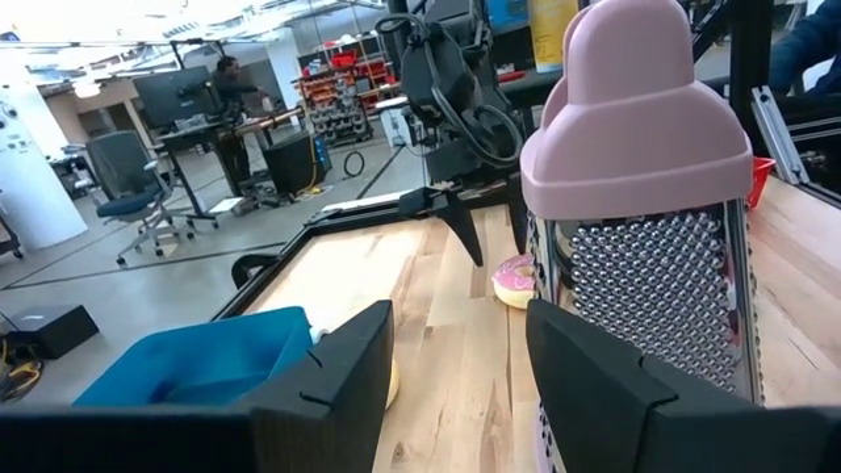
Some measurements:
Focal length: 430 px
Along the camera's viewing axis, the doughnut at (513,277) is 44.4 cm out.
In the left-right direction, the doughnut at (513,277) is displaced from the claw by 8.1 cm to the right.
